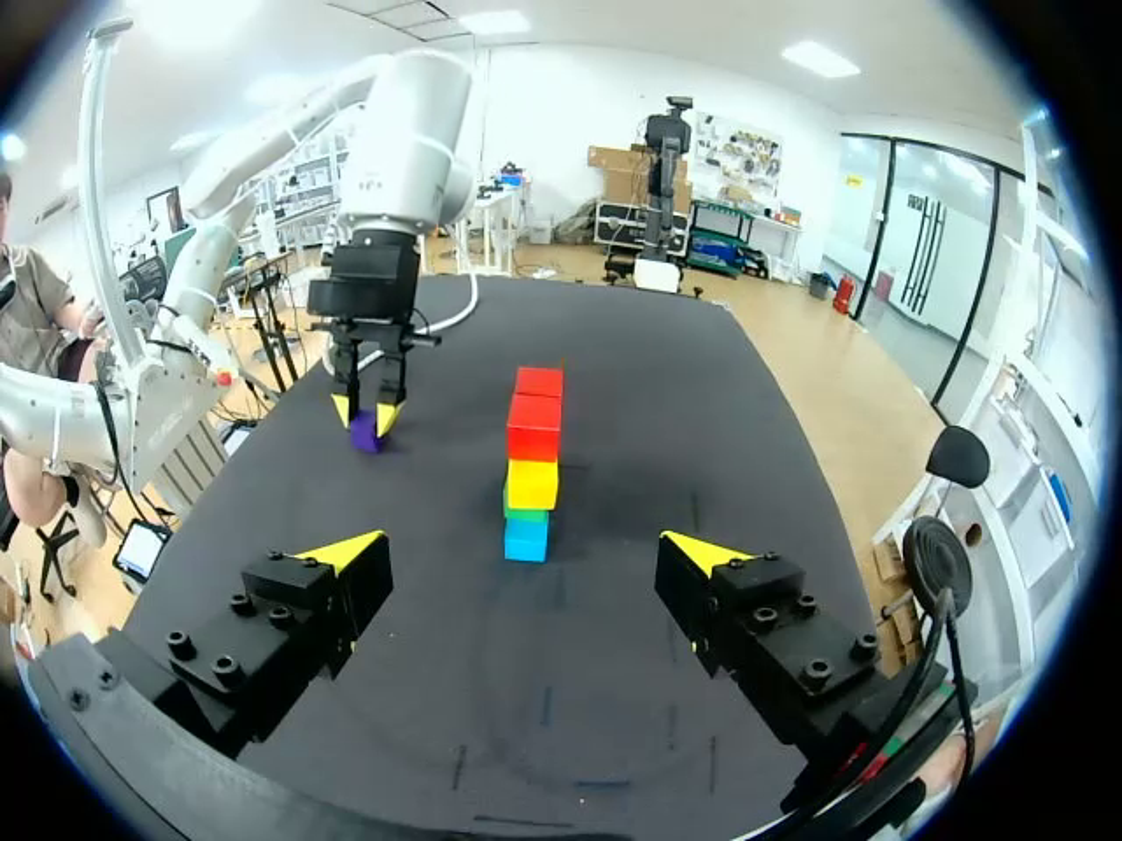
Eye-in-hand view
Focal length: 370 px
In the real world, how wide is the red cube @ (535, 416)? No need to be exact. Tell me briefly.
Answer: Roughly 30 millimetres.
the centred yellow cube @ (532, 480) how wide
No need to be exact. Tell me briefly.
Answer: That'd be about 32 millimetres.
Estimate how far the red cube @ (535, 416) lies from the centred yellow cube @ (532, 480) in the physical scene. No need to be exact. Tell me briefly.
Answer: That's roughly 41 millimetres.
